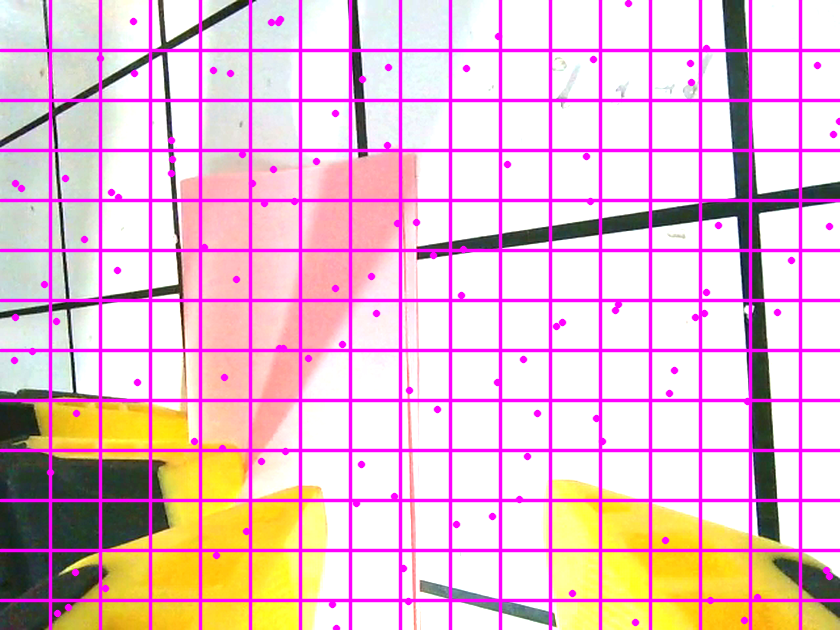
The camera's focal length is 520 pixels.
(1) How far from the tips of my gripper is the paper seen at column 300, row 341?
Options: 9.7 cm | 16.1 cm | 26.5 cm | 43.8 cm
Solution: 9.7 cm
